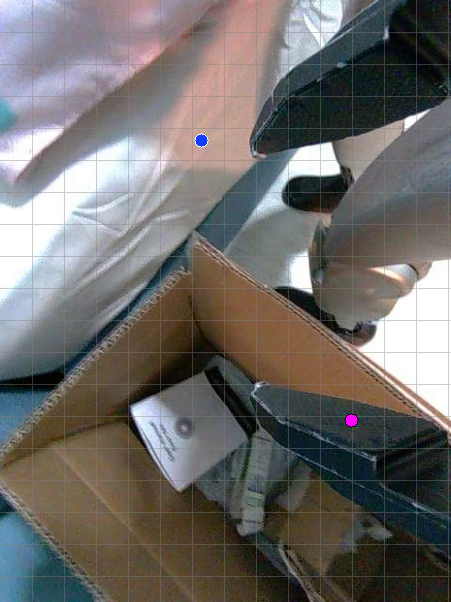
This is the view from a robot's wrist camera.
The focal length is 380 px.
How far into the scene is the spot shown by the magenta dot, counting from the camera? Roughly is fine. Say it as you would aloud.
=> eight centimetres
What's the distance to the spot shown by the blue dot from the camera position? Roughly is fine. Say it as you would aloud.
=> thirty-four centimetres
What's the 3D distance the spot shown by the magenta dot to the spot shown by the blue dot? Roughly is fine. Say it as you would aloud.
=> thirty-two centimetres
